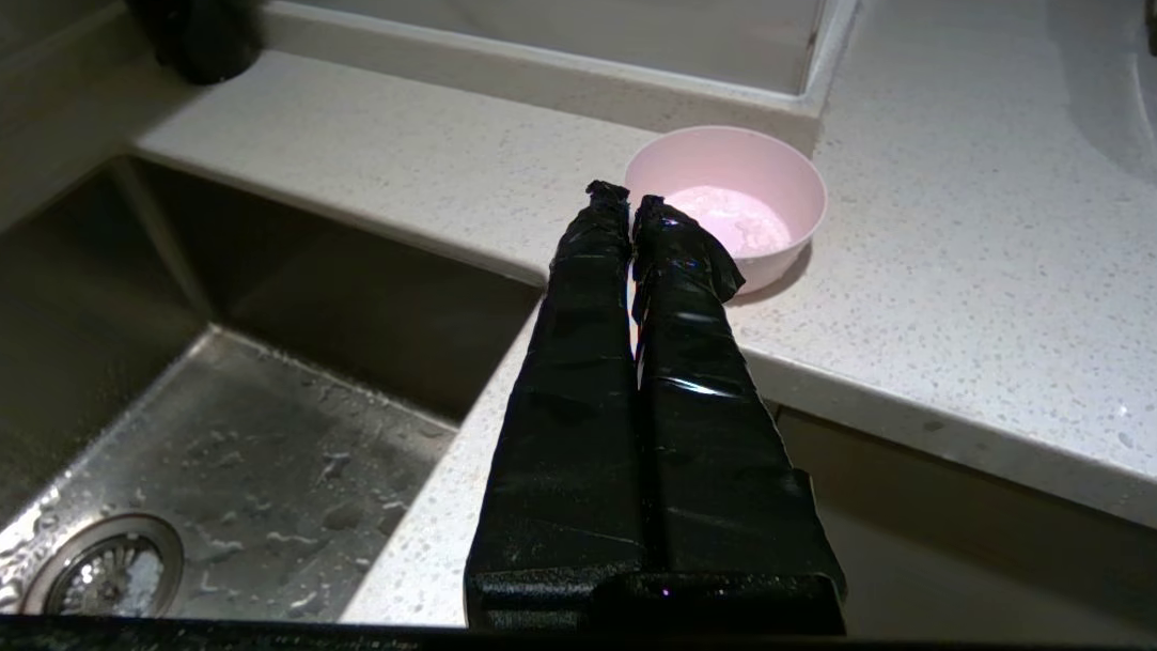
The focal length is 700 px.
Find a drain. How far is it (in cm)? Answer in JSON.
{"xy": [112, 574], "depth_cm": 54.0}
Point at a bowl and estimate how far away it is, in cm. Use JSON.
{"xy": [730, 173], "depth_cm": 47.4}
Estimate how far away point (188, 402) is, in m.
0.632
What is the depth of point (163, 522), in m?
0.566
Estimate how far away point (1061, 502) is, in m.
0.377
